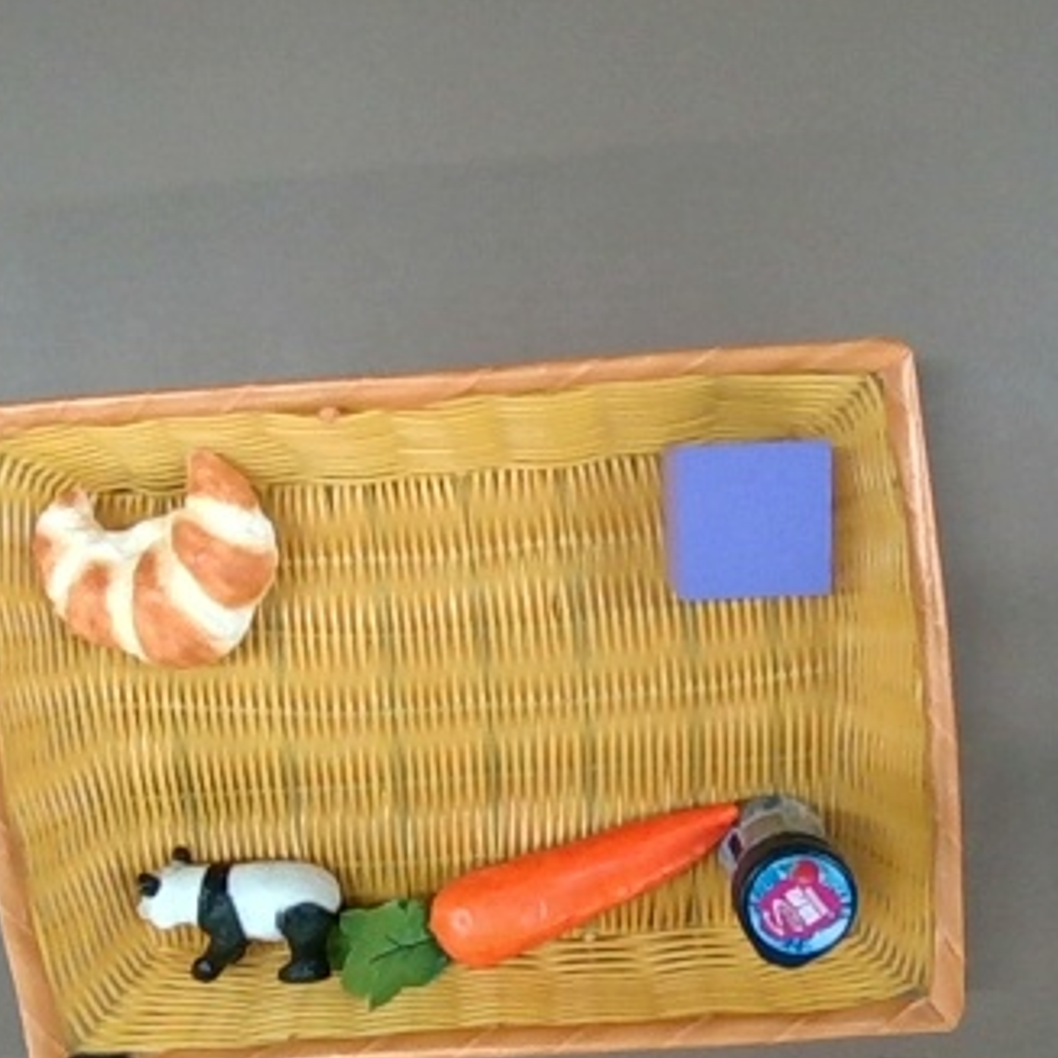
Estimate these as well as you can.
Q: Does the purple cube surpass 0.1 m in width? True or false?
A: false
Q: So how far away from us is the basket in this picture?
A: 0.563 m
